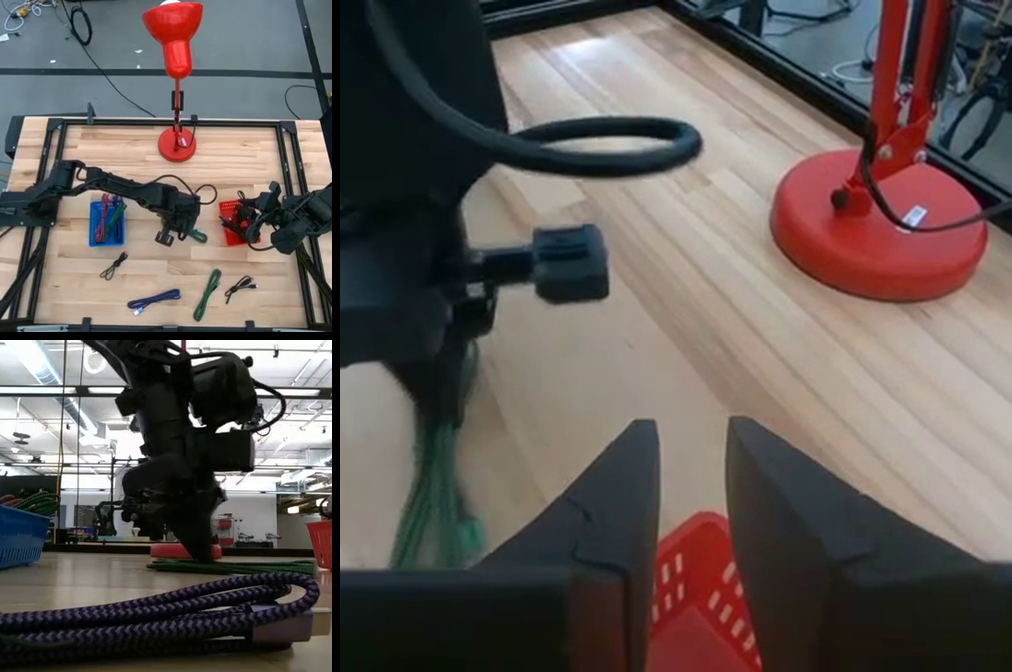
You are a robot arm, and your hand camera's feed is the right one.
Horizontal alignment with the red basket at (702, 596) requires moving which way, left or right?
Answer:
Right
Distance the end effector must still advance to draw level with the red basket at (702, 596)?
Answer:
10.1 cm
